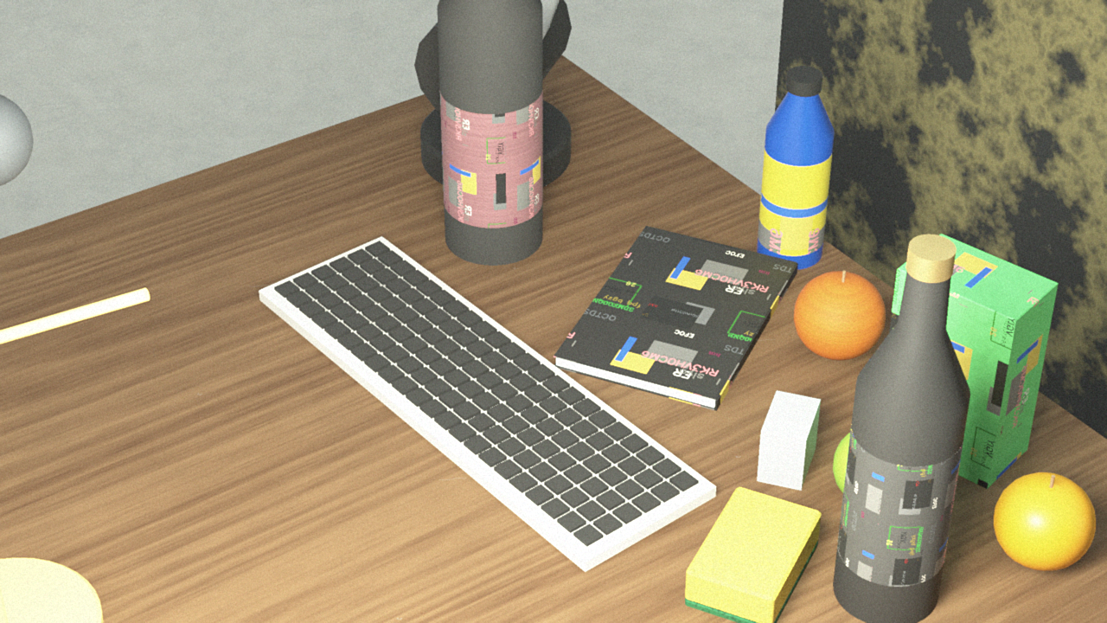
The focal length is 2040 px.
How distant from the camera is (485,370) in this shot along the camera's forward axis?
1657 mm

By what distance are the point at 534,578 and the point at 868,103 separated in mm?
933

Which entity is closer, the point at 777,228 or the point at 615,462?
the point at 615,462

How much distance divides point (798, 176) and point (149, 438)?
0.585m

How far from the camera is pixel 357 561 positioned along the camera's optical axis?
4.925 ft

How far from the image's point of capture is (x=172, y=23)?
3901 millimetres

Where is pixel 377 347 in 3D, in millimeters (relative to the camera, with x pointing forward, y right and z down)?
(1681, -145, 30)

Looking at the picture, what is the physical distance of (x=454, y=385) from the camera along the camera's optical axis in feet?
5.385

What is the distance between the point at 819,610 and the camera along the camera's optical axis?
1.462 m

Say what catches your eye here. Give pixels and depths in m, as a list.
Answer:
- book (677, 317): 1.725 m
- bottle (796, 172): 1.740 m

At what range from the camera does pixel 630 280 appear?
176.7 centimetres

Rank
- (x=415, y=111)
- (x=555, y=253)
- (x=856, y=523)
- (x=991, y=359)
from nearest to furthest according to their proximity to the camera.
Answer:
1. (x=856, y=523)
2. (x=991, y=359)
3. (x=555, y=253)
4. (x=415, y=111)

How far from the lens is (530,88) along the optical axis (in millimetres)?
1716

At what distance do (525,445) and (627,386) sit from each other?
123 millimetres

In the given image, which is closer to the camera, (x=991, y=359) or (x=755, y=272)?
(x=991, y=359)

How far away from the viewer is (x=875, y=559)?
55.70 inches

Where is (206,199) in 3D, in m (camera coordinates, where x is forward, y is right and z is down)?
(1.889, -0.321, -0.104)

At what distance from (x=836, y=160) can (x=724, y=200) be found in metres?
0.466
